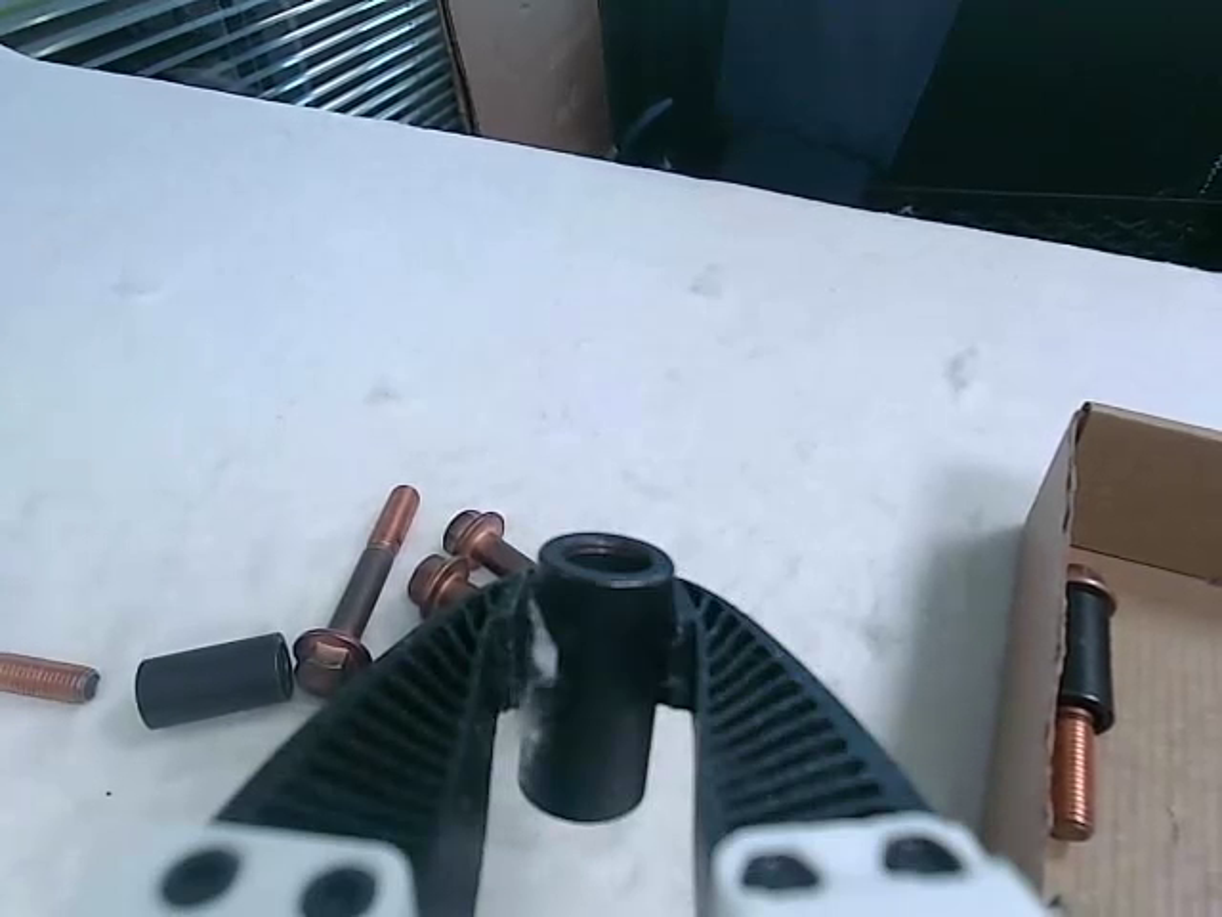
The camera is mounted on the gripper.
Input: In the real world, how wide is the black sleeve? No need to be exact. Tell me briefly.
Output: The breadth of the black sleeve is about 2 centimetres.
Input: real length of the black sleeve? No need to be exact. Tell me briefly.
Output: Along its longest axis, the black sleeve measures 4 centimetres.
